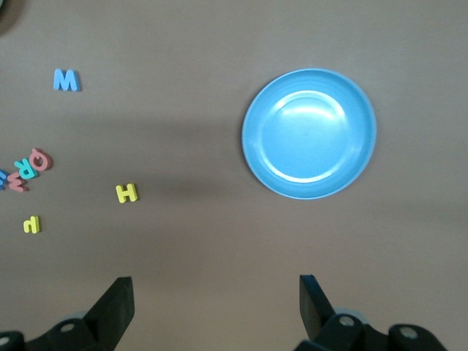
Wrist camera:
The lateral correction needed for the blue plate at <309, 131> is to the right.
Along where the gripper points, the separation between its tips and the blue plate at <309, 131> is twenty-nine centimetres.
